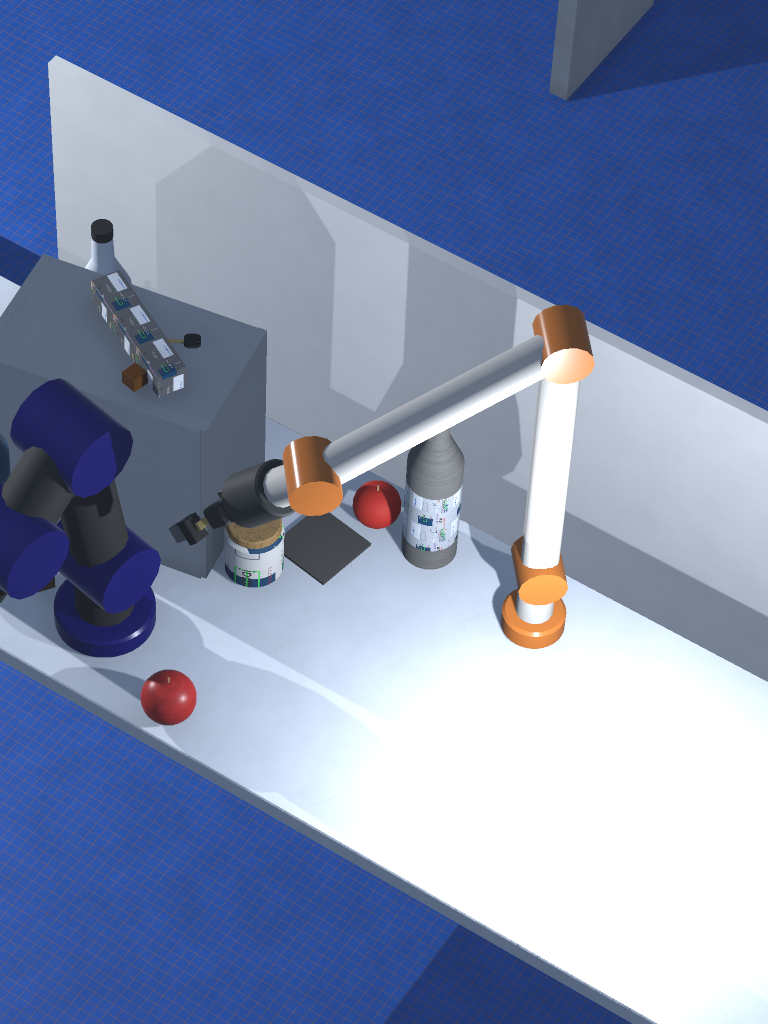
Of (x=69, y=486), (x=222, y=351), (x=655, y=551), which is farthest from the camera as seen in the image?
(x=655, y=551)

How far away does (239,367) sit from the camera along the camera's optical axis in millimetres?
4401

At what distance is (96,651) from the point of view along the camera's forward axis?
4.46 metres

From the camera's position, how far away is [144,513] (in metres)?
4.51

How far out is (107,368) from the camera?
4.39m

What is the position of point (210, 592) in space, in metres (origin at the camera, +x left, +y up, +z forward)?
(0.234, -0.108, 4.555)

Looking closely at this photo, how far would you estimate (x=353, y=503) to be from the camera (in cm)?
461.3

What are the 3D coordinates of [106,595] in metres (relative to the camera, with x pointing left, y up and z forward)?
(0.358, -0.108, 4.364)

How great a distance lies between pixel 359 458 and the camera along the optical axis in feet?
13.30

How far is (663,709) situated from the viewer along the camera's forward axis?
446.2 cm

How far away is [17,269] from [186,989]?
1489mm

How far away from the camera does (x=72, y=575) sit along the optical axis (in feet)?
14.40

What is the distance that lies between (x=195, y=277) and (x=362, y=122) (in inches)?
43.98

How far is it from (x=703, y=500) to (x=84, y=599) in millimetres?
938

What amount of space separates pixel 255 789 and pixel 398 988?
0.80 m

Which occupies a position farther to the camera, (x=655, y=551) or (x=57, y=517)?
(x=655, y=551)

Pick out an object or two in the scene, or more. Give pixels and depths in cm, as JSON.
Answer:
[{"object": "box", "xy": [138, 333], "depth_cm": 438.1}, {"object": "key", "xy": [188, 340], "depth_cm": 442.3}]

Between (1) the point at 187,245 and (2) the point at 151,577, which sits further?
(1) the point at 187,245
